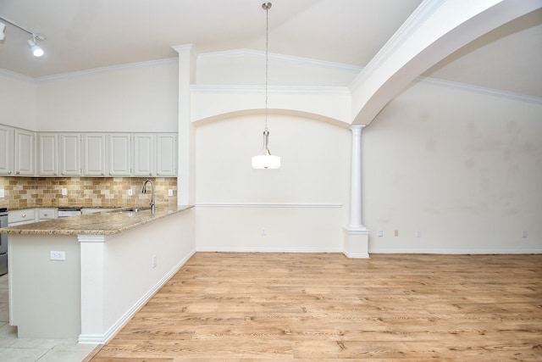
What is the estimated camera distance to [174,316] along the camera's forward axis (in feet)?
8.60

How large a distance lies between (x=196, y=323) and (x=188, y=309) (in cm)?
32

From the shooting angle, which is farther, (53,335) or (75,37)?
(75,37)

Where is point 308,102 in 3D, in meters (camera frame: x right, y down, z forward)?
(0.68, -1.42, 4.68)

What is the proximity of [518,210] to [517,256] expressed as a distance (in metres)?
0.88

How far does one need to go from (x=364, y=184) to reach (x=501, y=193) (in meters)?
2.66

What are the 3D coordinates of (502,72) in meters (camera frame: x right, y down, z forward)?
(3.86, -1.81, 4.34)

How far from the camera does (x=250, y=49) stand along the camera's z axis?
4969mm

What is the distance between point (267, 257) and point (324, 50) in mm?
3841

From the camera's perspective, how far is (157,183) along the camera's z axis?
4.99 meters

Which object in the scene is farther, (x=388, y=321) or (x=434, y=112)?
(x=434, y=112)

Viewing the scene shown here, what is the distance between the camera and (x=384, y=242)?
5.02m

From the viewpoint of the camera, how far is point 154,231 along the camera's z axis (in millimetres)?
3203

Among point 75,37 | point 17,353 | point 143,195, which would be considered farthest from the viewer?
point 143,195

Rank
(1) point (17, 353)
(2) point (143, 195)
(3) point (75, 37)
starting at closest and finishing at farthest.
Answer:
(1) point (17, 353) → (3) point (75, 37) → (2) point (143, 195)

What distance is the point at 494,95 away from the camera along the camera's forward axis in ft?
16.3

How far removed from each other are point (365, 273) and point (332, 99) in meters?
2.98

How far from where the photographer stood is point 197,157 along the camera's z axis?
501cm

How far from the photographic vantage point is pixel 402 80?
3.37 metres

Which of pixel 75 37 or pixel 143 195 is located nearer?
pixel 75 37

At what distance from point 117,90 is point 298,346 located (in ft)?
17.3

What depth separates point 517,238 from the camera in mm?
5043

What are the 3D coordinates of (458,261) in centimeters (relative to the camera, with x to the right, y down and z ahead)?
(327, 140, 453)
